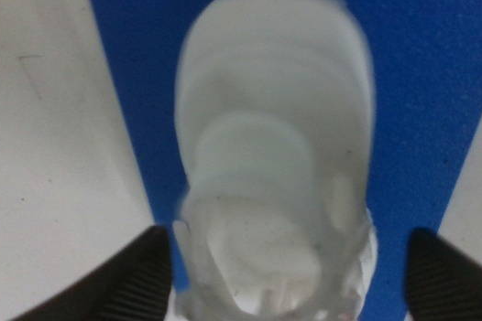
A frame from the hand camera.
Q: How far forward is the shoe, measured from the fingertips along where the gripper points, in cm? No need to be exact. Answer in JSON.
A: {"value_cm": 2}
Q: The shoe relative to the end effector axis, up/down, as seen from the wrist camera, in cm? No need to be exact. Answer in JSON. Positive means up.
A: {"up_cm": 2}
